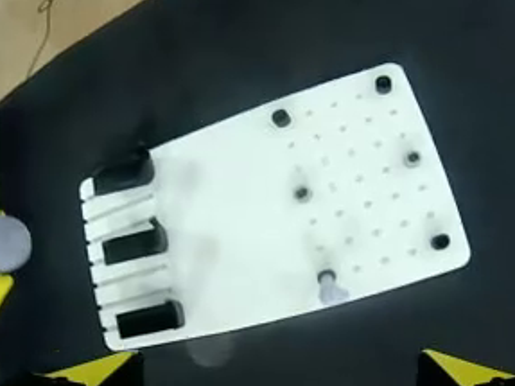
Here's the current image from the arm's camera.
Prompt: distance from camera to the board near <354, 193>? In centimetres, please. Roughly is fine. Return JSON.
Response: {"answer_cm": 26}

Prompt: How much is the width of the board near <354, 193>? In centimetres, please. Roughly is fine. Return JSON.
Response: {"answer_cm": 16}

